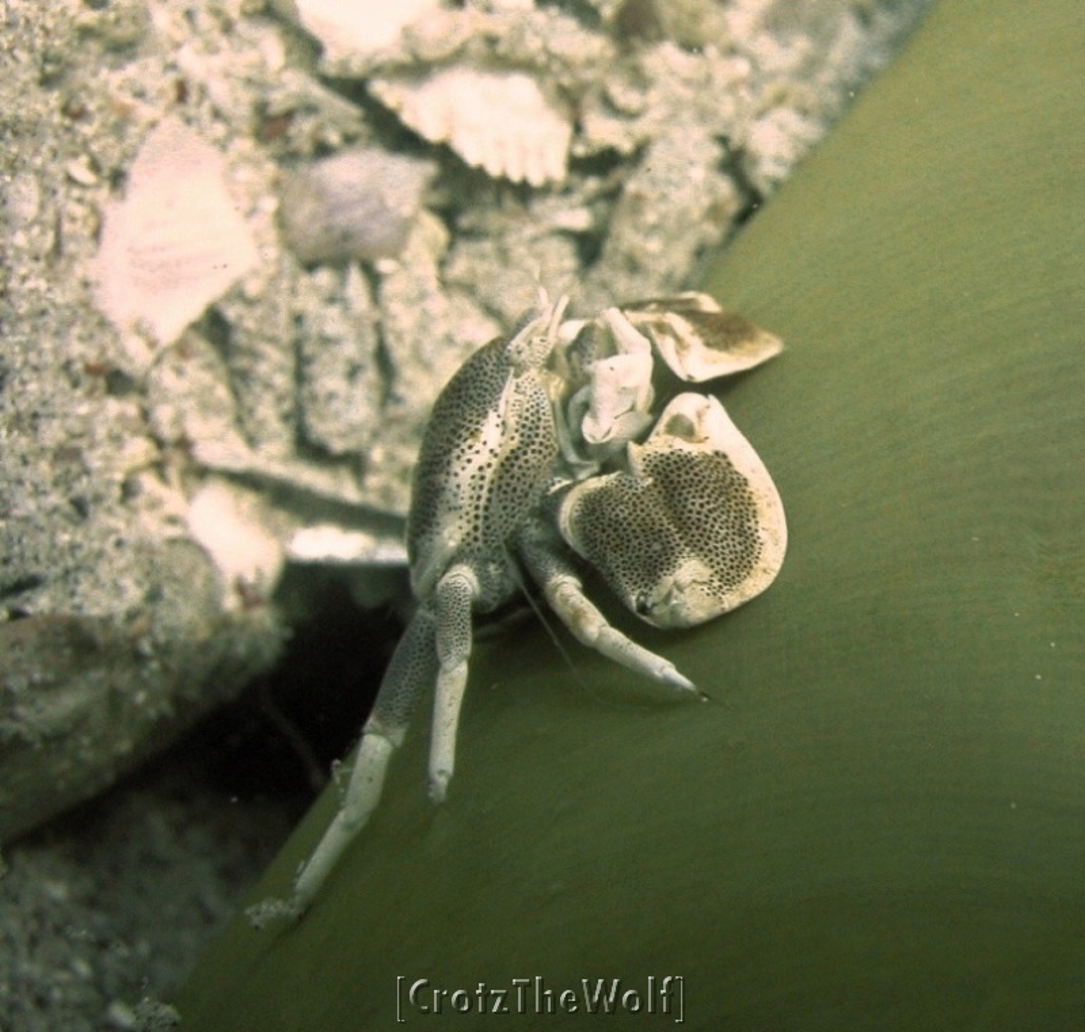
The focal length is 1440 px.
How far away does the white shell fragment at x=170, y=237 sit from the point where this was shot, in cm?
9.8 cm
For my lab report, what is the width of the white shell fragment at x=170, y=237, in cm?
1.1 cm
